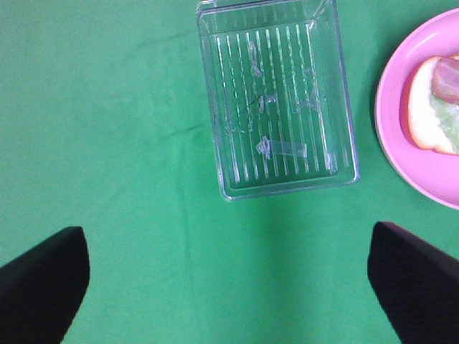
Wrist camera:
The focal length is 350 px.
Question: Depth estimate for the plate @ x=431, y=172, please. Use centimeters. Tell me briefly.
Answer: The camera is separated from the plate by 37.6 cm.

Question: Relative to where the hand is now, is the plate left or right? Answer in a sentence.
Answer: With respect to the fingers, the plate is located on the right.

